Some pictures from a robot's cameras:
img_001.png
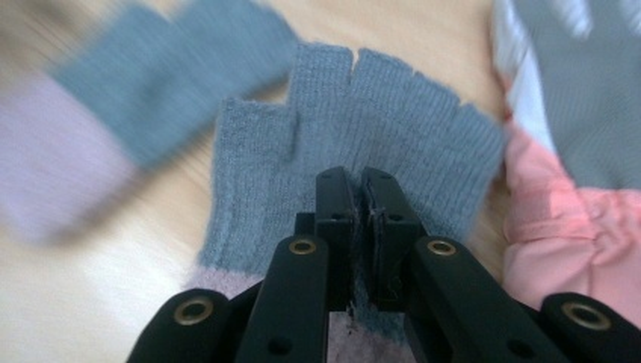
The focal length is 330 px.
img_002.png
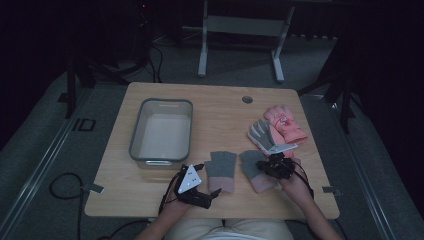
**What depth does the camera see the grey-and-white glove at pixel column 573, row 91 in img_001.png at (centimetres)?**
Judging by eye, the grey-and-white glove at pixel column 573, row 91 in img_001.png is 12.1 centimetres from the camera.

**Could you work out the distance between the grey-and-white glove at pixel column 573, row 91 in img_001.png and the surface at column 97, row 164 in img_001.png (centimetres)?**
A straight line from the grey-and-white glove at pixel column 573, row 91 in img_001.png to the surface at column 97, row 164 in img_001.png would be 20.5 centimetres long.

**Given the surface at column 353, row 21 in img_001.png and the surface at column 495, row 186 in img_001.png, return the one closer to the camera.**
Between the surface at column 353, row 21 in img_001.png and the surface at column 495, row 186 in img_001.png, the one more in the foreground is the surface at column 495, row 186 in img_001.png.

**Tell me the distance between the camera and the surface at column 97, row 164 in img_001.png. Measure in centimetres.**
The surface at column 97, row 164 in img_001.png has a depth from the camera of 15.6 centimetres.

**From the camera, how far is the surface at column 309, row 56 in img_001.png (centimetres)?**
The image puts the surface at column 309, row 56 in img_001.png at a depth of 15.0 centimetres.

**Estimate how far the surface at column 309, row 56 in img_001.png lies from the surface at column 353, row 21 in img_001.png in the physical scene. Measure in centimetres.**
Measured point to point, the surface at column 353, row 21 in img_001.png and the surface at column 309, row 56 in img_001.png are 5.3 centimetres apart.

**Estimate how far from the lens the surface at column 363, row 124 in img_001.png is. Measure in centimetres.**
The estimated depth of the surface at column 363, row 124 in img_001.png from the camera is 12.1 centimetres.

